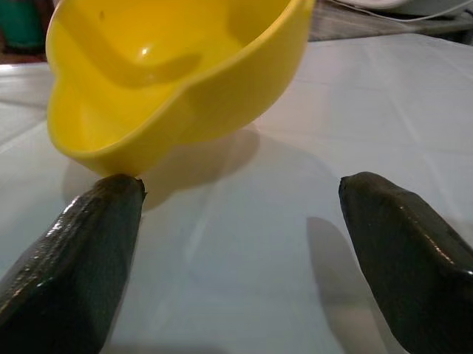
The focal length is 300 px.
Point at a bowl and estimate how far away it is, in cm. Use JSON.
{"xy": [170, 66], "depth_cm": 16.5}
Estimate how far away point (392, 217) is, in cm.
7.1
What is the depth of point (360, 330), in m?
0.085
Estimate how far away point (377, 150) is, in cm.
17.6
